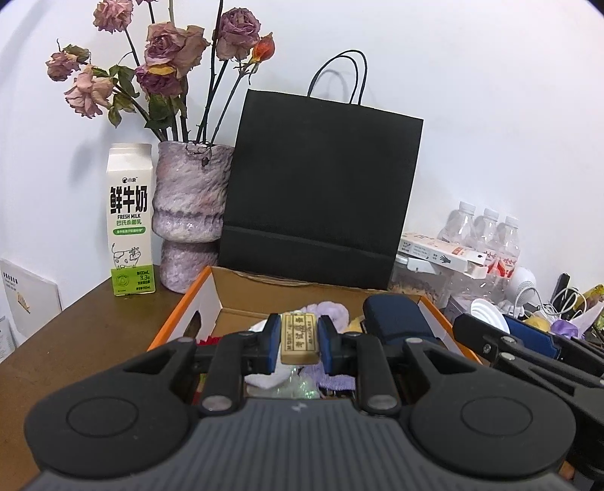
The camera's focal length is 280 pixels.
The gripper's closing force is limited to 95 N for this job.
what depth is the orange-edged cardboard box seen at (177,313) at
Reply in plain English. The scene depth at the orange-edged cardboard box seen at (177,313) is 26.0cm.
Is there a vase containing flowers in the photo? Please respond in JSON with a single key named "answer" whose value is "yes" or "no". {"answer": "yes"}
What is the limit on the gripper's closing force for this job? The gripper's closing force is limited to 95 N.
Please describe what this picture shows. A black gripper holds a small gold-coloured block in front of an open cardboard box of assorted items, with a black paper bag, a vase of flowers, a milk carton and plastic bottles also on a brown surface against a white wall.
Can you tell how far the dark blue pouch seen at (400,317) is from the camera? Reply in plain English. The camera's distance to the dark blue pouch seen at (400,317) comes out to 27.2cm.
